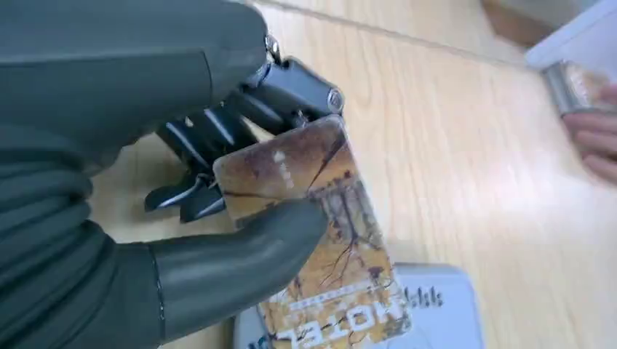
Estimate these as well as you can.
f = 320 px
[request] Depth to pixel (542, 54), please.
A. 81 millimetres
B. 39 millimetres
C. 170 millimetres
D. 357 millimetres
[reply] D.
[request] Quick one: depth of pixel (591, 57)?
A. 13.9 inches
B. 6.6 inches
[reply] A.
